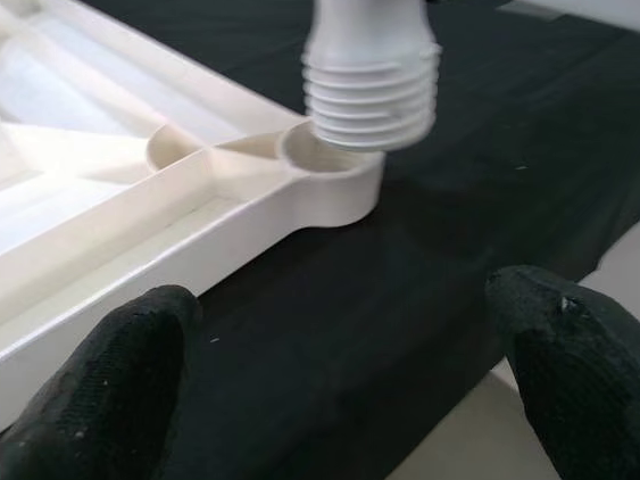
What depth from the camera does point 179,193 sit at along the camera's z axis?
0.828 ft

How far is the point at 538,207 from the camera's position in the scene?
27.4cm

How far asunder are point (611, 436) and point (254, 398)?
0.482 ft

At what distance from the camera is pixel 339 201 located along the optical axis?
0.242 metres

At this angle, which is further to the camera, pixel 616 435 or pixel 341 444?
pixel 341 444

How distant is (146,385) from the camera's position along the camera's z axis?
0.072 meters

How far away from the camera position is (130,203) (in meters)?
0.233

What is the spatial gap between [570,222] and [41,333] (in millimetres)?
271

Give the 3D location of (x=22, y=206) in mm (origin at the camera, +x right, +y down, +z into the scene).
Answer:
(-173, -19, 267)

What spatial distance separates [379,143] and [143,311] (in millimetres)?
137

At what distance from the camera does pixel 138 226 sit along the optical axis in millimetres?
243

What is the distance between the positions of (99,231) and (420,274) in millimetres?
162

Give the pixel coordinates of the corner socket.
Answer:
(326,175)

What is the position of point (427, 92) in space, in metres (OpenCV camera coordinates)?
(0.045, -0.061, 0.193)

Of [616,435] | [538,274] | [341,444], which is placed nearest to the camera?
[616,435]

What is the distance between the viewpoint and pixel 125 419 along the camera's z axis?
0.213ft

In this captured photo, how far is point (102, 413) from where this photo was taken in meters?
0.061

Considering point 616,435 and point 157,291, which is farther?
point 157,291
